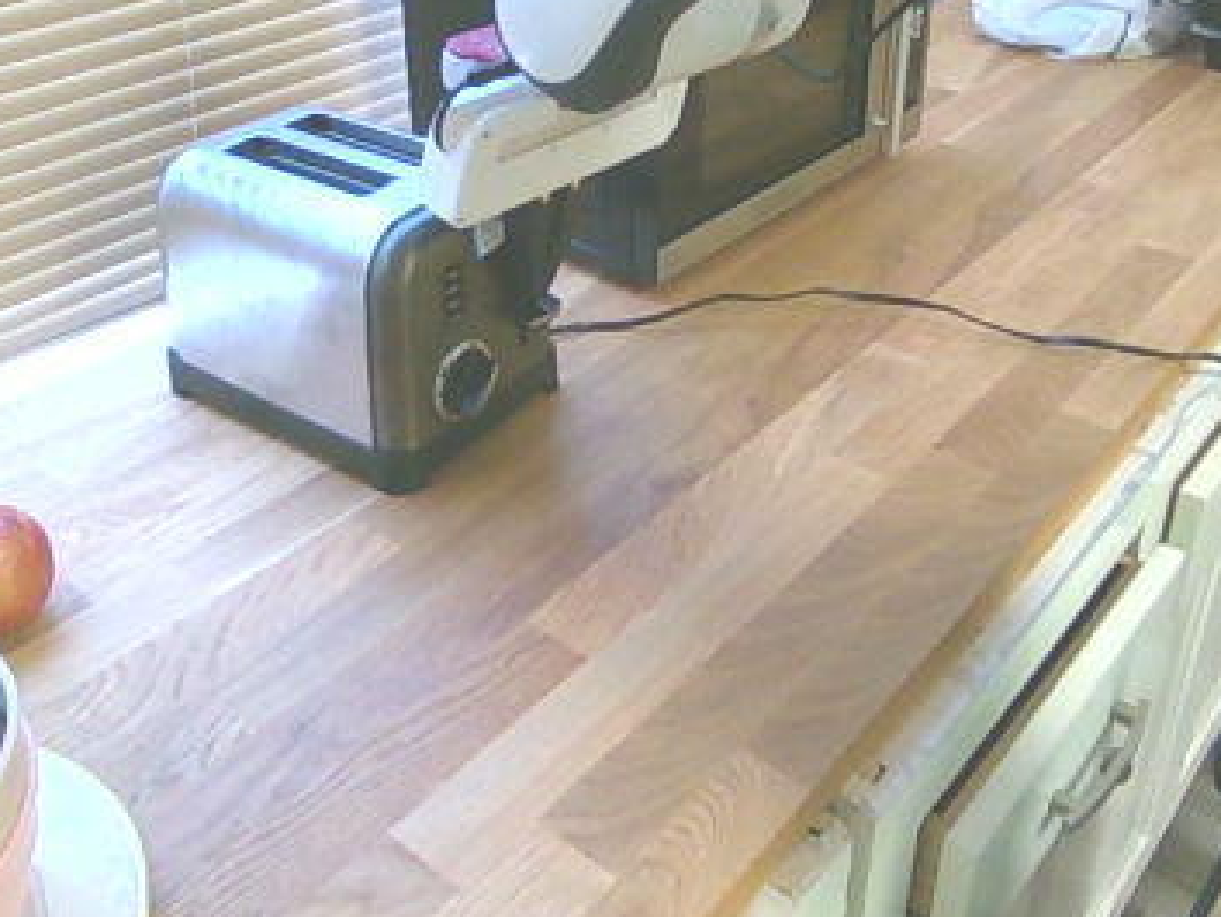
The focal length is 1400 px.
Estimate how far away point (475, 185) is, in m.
0.80
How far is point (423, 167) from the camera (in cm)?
80.9
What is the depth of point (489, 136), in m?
0.79
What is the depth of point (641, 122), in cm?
90.1
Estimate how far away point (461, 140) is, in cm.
78.5
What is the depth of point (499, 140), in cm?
79.9
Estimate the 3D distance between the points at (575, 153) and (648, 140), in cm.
7.2
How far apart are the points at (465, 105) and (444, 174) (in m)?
0.04
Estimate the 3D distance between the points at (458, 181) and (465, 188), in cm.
0.7
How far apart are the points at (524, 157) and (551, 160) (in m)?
0.03
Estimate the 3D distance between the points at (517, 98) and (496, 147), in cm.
3.0
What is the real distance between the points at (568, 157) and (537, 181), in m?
0.03
